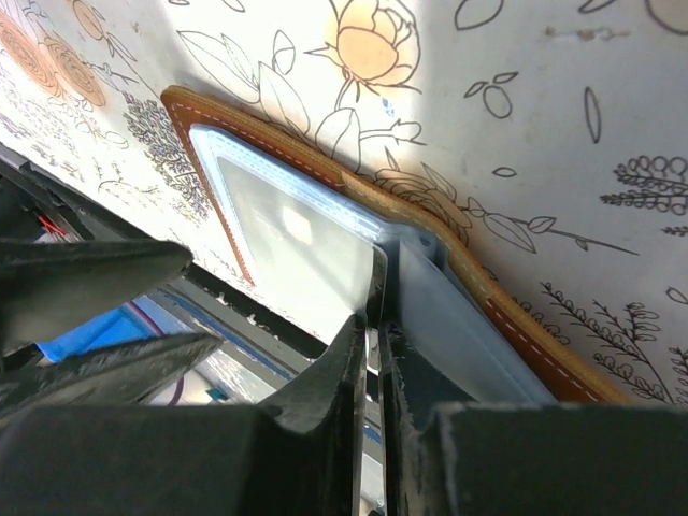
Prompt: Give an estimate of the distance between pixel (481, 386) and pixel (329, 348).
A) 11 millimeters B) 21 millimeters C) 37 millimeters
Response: C

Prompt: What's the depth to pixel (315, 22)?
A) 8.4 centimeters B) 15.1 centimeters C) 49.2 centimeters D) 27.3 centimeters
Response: A

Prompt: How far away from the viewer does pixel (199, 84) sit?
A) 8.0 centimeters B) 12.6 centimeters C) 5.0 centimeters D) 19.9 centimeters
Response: B

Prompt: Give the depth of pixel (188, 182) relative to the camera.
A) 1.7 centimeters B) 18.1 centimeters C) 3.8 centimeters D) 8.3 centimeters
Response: B

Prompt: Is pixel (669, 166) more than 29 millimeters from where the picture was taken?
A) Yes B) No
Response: A

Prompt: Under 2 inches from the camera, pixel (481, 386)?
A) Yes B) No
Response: B

